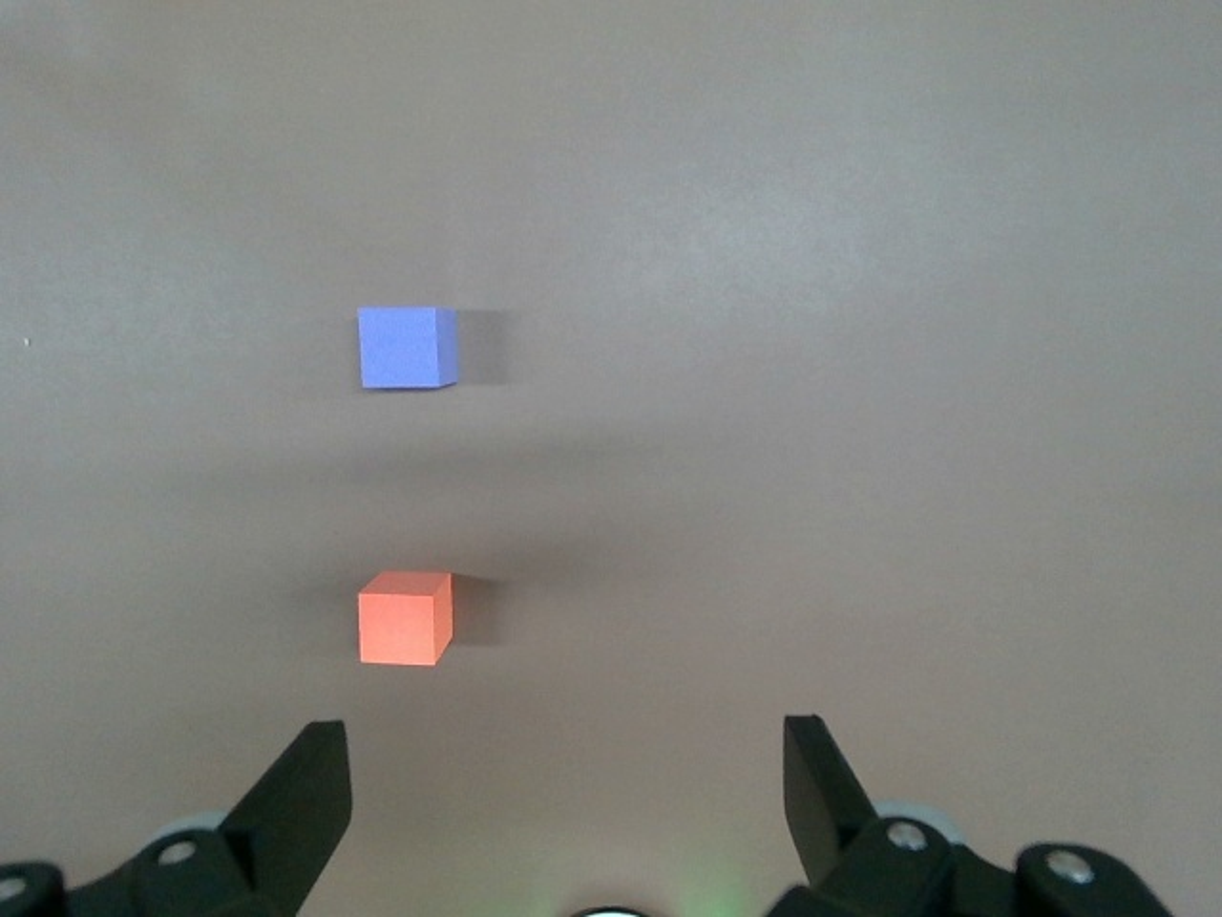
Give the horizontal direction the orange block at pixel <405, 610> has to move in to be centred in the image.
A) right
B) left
A) right
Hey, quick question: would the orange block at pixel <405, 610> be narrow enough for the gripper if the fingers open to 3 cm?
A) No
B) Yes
A) No
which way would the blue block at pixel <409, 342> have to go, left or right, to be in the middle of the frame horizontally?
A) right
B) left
A) right
